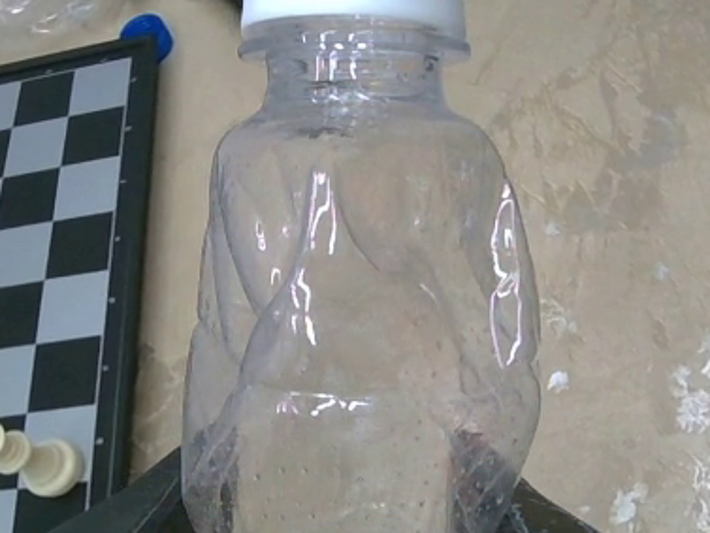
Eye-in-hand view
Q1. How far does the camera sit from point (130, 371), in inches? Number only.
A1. 13.6

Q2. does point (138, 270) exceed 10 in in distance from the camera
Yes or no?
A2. yes

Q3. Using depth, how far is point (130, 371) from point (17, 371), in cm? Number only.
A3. 5.8

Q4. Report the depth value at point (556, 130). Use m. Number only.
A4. 0.376

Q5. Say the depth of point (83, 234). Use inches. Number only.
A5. 15.2

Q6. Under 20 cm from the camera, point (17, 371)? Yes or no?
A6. no

